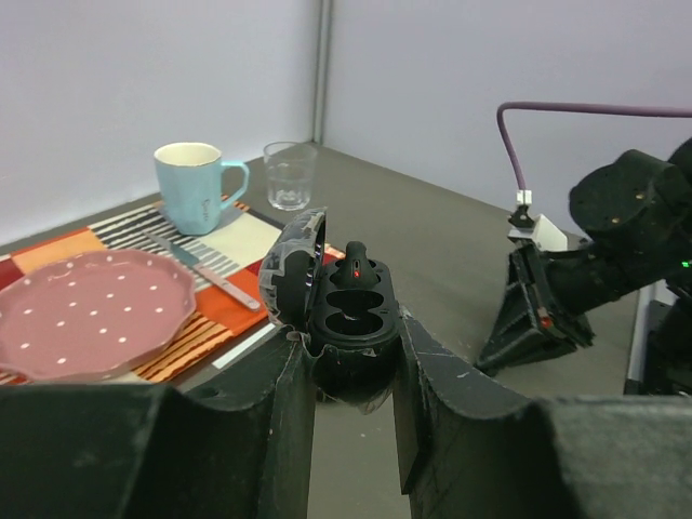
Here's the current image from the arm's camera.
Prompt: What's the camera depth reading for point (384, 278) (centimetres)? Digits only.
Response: 13.6

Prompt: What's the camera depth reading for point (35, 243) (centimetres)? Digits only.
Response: 55.1

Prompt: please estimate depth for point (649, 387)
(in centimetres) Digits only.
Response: 44.1

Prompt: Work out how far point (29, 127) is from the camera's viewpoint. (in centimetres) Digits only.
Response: 53.9

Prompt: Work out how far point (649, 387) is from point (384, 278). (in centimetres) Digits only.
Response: 45.0

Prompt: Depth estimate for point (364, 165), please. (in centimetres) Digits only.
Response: 89.0

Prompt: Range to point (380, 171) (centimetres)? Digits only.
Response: 87.1

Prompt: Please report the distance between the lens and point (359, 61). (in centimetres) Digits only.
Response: 89.3

